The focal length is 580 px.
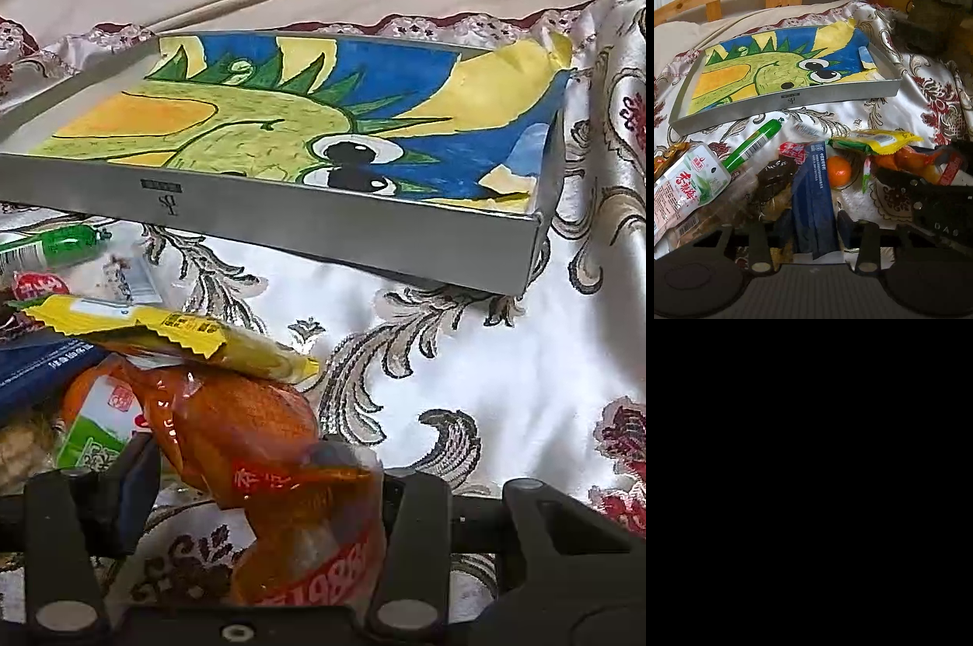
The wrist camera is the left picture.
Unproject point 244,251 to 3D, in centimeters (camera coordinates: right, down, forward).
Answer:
(-3.6, -3.2, 26.0)

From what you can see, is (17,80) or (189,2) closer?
(17,80)

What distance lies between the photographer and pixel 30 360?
0.189 meters

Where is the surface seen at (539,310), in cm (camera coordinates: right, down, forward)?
(9.9, -0.5, 25.1)

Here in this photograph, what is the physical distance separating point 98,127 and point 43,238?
0.639ft

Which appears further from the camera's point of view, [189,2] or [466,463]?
[189,2]

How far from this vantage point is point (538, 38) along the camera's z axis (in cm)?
42.9

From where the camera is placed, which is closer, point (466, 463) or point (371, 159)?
point (466, 463)

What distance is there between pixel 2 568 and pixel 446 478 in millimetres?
143

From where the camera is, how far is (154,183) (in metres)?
0.258

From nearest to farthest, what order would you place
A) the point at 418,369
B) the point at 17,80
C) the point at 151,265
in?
the point at 418,369 → the point at 151,265 → the point at 17,80

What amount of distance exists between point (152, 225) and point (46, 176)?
0.073 metres

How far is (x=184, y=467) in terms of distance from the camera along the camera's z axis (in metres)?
0.134

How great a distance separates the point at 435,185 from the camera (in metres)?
0.296

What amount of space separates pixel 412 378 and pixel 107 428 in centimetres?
11.8

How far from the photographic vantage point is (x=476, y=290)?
0.232m

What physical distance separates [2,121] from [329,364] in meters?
0.307

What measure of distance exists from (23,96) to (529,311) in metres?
0.455

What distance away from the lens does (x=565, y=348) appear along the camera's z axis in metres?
0.228

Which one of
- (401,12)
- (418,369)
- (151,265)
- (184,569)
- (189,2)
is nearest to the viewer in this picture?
(184,569)

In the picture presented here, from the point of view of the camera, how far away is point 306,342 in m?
0.225

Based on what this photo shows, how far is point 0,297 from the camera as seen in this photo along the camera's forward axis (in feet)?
0.673

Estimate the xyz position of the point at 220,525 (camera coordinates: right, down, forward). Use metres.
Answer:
(-0.030, 0.063, 0.171)
